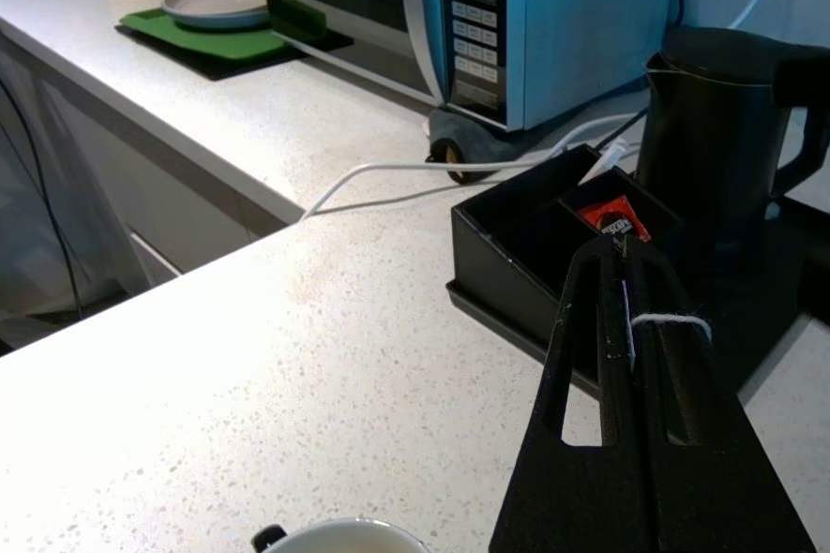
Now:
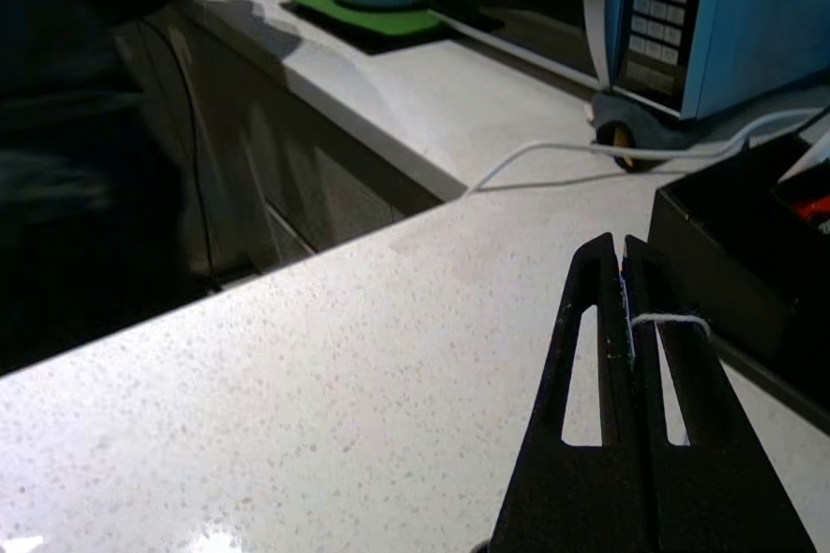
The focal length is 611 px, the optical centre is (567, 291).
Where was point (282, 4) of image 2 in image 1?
[118, 27]
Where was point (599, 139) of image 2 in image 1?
[433, 155]
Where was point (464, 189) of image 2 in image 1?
[302, 213]
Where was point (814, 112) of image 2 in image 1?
[629, 117]
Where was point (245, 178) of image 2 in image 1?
[104, 206]
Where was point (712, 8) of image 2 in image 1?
[521, 31]
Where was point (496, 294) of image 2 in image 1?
[325, 312]
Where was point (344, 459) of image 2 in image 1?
[171, 478]
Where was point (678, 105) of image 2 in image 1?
[504, 119]
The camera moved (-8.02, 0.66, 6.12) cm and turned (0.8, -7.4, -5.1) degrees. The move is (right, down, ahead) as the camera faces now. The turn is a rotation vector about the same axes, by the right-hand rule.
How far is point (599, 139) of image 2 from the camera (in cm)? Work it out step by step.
Same point in image 1: (433, 155)
Lens distortion: small
Without the rotation = (433, 155) rotated by (-0.8, 7.4, 5.1) degrees = (526, 159)
Parallax in x = 526 - 599 = -73 px
Pixels from centre = 526 - 567 = -41 px
Depth = (focal length * move right - pixels from centre * move ahead) / parallax = (611 * (-8.02) - (-41) * 6.12) / (-73) = (-4900.22 - (-250.92)) / (-73) = -4649.3 / (-73) = 63.7 cm
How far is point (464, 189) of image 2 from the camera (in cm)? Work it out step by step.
Same point in image 1: (302, 213)
Lens distortion: small
Without the rotation = (302, 213) rotated by (-0.8, 7.4, 5.1) degrees = (399, 206)
Parallax in x = 399 - 464 = -65 px
Pixels from centre = 399 - 567 = -168 px
Depth = (focal length * move right - pixels from centre * move ahead) / parallax = (611 * (-8.02) - (-168) * 6.12) / (-65) = (-4900.22 - (-1028.16)) / (-65) = -3872.06 / (-65) = 59.6 cm
